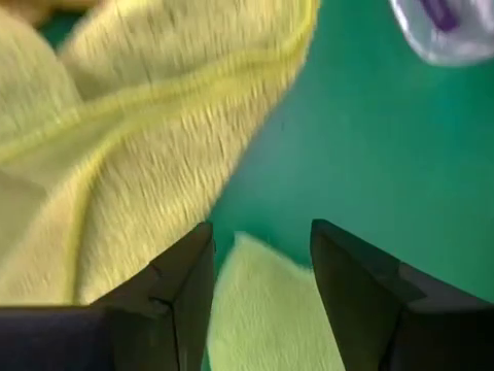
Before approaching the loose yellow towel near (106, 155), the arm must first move 5.1 centimeters to the left and 2.5 centimeters up.
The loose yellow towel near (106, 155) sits 11.4 centimeters from the camera.
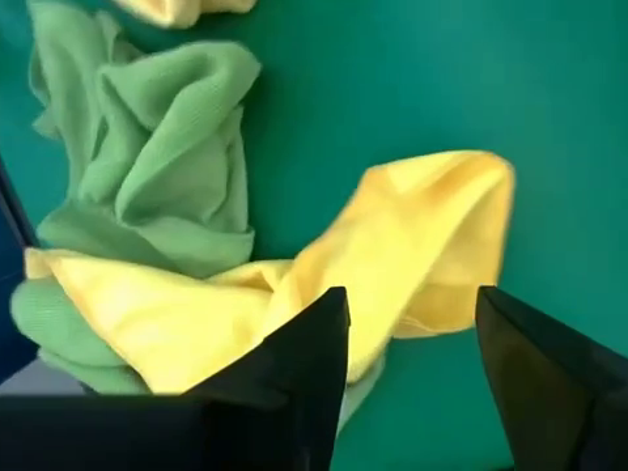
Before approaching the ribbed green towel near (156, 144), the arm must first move 12.4 centimeters to the left and 2.2 centimeters up.
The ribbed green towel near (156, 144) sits 21.8 centimeters from the camera.
